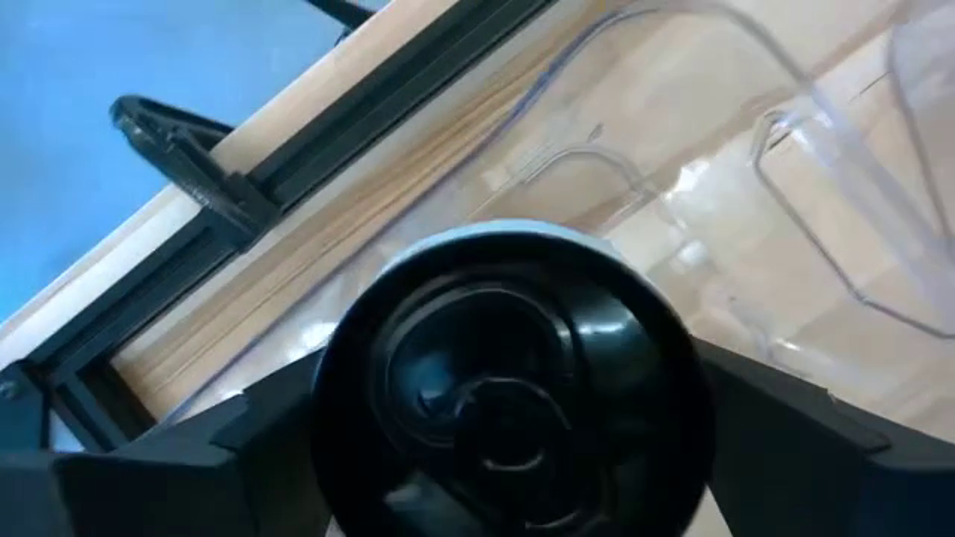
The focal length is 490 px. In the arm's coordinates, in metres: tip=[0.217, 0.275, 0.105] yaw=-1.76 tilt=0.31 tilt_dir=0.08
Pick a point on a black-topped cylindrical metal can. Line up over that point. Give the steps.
Black-topped cylindrical metal can: pixel (508, 379)
Spot straight below the gripper: (525, 356)
Offset right in the picture ≈ -0.003 m
Offset up in the picture ≈ 0.005 m (measured in the arm's xy plane; from this camera angle, the point appears below the landing spot)
Picture right, in the arm's axes = (cos(yaw), sin(yaw)) = (cos(-1.76), sin(-1.76)) = (-0.188, -0.982)
Picture up, in the arm's axes = (-sin(yaw), cos(yaw)) = (0.982, -0.188)
Move = offset right × picture right + offset up × picture up = -0.003 × (-0.188, -0.982) + 0.005 × (0.982, -0.188) = (0.005, 0.002) m
New position = tip + move = (0.217, 0.275) + (0.005, 0.002) = (0.222, 0.277) m
Distance to move = √(0.005² + 0.002²) = 0.005 m
Already lined up (within 0.02 m)? 0.005 < 0.02, so yes
